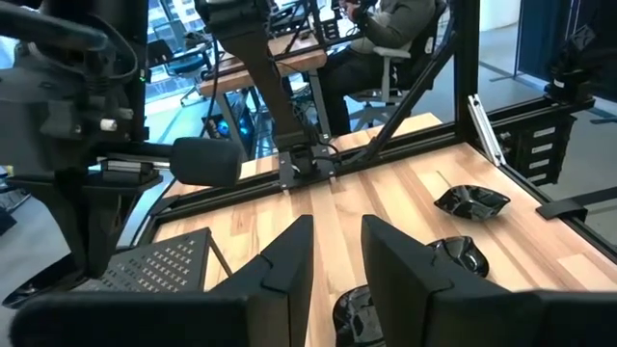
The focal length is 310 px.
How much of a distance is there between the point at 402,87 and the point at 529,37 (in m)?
1.55

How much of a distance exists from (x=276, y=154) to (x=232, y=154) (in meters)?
0.67

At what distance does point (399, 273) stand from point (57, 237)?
3.22m

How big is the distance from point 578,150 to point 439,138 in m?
1.77

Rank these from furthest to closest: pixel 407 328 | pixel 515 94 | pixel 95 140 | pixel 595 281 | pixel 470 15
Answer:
1. pixel 515 94
2. pixel 470 15
3. pixel 595 281
4. pixel 95 140
5. pixel 407 328

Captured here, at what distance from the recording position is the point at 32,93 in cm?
13.3

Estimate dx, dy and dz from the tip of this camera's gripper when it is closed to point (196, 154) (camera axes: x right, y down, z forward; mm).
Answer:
(-78, -32, 77)

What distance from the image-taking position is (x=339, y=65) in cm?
216.7

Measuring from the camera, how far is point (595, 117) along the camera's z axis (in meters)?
2.10

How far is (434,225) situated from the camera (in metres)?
0.52

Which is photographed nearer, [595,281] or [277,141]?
[595,281]

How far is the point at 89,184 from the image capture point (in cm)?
18.2

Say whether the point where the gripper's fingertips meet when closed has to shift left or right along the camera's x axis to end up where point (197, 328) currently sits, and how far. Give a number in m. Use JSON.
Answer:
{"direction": "left", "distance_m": 0.023}

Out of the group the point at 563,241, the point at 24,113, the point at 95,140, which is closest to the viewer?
the point at 24,113

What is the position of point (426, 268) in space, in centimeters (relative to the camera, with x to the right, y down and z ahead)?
(2.5, 2.0, 6.7)

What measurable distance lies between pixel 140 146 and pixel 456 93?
0.63m

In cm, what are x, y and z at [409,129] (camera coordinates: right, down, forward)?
(25.1, -12.0, 79.4)

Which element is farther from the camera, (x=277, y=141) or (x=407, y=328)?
(x=277, y=141)

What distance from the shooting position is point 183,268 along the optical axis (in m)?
0.35

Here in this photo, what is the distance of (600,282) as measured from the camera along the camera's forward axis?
1.234 feet

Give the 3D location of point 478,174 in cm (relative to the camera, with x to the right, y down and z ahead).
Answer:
(32.2, -0.3, 59.4)

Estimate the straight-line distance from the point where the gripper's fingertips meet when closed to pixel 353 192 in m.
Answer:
0.54

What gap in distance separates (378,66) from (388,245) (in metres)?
2.26

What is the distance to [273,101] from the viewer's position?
0.55m

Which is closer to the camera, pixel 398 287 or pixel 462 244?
pixel 398 287

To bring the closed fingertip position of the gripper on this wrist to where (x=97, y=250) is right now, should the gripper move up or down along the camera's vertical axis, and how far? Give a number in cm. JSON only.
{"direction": "down", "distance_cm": 2.9}

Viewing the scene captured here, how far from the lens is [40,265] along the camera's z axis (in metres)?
2.21
